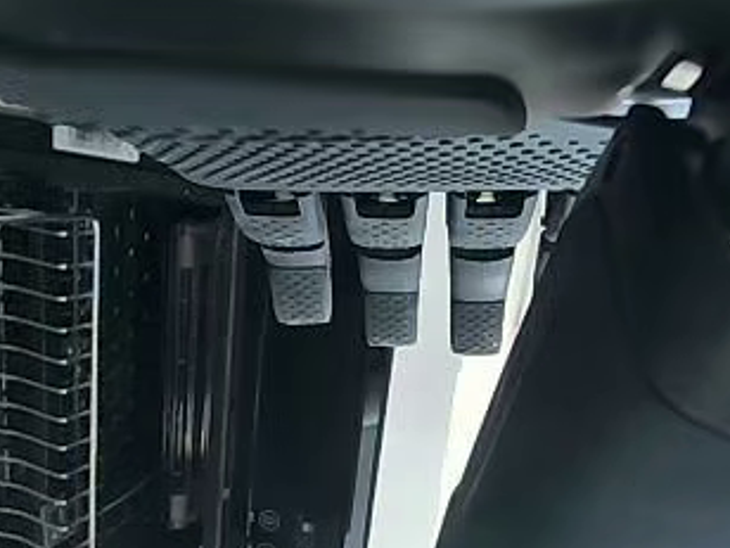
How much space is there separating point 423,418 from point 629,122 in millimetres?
370

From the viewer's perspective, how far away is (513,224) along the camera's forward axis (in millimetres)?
148

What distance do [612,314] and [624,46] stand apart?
2.2cm

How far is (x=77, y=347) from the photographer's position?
510 millimetres

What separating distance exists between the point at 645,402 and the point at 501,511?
0.022 metres

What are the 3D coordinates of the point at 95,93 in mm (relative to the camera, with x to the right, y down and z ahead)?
(-24, -16, 69)

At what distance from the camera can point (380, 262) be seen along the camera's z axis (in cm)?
18.0

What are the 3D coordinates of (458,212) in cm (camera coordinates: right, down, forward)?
(2.0, -1.3, 15.2)

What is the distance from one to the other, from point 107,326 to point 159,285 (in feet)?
0.160

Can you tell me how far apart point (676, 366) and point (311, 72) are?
0.040 meters

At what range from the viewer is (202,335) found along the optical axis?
485 millimetres

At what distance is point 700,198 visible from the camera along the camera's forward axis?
0.056 m

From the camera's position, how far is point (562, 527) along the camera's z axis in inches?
2.65

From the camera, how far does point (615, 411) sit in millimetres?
62

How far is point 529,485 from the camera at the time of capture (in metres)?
0.070

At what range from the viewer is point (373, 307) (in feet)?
0.633

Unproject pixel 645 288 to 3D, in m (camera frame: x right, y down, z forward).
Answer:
(0.024, 0.001, 0.059)
